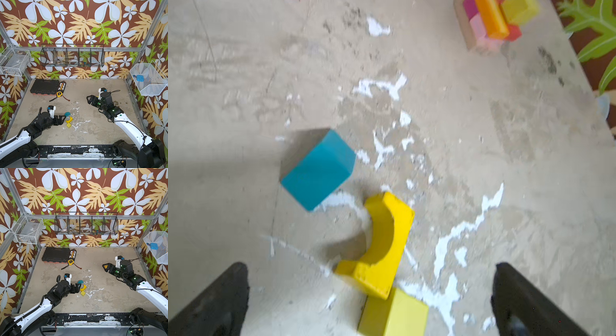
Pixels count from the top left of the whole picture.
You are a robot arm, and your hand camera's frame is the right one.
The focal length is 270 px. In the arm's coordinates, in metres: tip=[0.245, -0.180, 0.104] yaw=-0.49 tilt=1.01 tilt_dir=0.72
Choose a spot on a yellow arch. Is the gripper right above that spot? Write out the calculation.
Yellow arch: pixel (380, 243)
Where the gripper would land: (293, 275)
Offset right in the image ≈ 0.055 m
Offset up in the image ≈ 0.018 m
Image right, in the arm's axes = (cos(yaw), sin(yaw)) = (cos(-0.49), sin(-0.49)) = (0.882, -0.471)
Image up, in the arm's axes = (-sin(yaw), cos(yaw)) = (0.471, 0.882)
Move = offset right * image right + offset up * image up = 0.055 * (0.882, -0.471) + 0.018 * (0.471, 0.882) = (0.057, -0.010) m
Target = tip + move = (0.245, -0.180) + (0.057, -0.010) = (0.302, -0.190) m
Length of the move = sqrt(0.057^2 + (-0.010)^2) = 0.058 m
Lined up (within 0.02 m)? 0.058 >= 0.02, so no
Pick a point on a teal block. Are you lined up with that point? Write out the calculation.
Teal block: pixel (318, 168)
Where the gripper would land: (293, 275)
Offset right in the image ≈ 0.002 m
Offset up in the image ≈ 0.060 m
Image right, in the arm's axes = (cos(yaw), sin(yaw)) = (cos(-0.49), sin(-0.49)) = (0.882, -0.471)
Image up, in the arm's axes = (-sin(yaw), cos(yaw)) = (0.471, 0.882)
Move = offset right * image right + offset up * image up = 0.002 * (0.882, -0.471) + 0.060 * (0.471, 0.882) = (0.030, 0.052) m
Target = tip + move = (0.245, -0.180) + (0.030, 0.052) = (0.275, -0.128) m
Length of the move = sqrt(0.030^2 + 0.052^2) = 0.060 m
Lined up (within 0.02 m)? 0.060 >= 0.02, so no
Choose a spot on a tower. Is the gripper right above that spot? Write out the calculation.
Tower: pixel (494, 18)
Where the gripper would land: (293, 275)
Offset right in the image ≈ 0.205 m
Offset up in the image ≈ 0.267 m
Image right, in the arm's axes = (cos(yaw), sin(yaw)) = (cos(-0.49), sin(-0.49)) = (0.882, -0.471)
Image up, in the arm's axes = (-sin(yaw), cos(yaw)) = (0.471, 0.882)
Move = offset right * image right + offset up * image up = 0.205 * (0.882, -0.471) + 0.267 * (0.471, 0.882) = (0.307, 0.139) m
Target = tip + move = (0.245, -0.180) + (0.307, 0.139) = (0.552, -0.041) m
Length of the move = sqrt(0.307^2 + 0.139^2) = 0.337 m
Lined up (within 0.02 m)? 0.337 >= 0.02, so no
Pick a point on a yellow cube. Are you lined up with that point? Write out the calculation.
Yellow cube: pixel (393, 321)
Where the gripper would land: (293, 275)
Offset right in the image ≈ 0.054 m
Offset up in the image ≈ -0.023 m
Image right, in the arm's axes = (cos(yaw), sin(yaw)) = (cos(-0.49), sin(-0.49)) = (0.882, -0.471)
Image up, in the arm's axes = (-sin(yaw), cos(yaw)) = (0.471, 0.882)
Move = offset right * image right + offset up * image up = 0.054 * (0.882, -0.471) + (-0.023) * (0.471, 0.882) = (0.037, -0.046) m
Target = tip + move = (0.245, -0.180) + (0.037, -0.046) = (0.282, -0.226) m
Length of the move = sqrt(0.037^2 + (-0.046)^2) = 0.059 m
Lined up (within 0.02 m)? 0.059 >= 0.02, so no
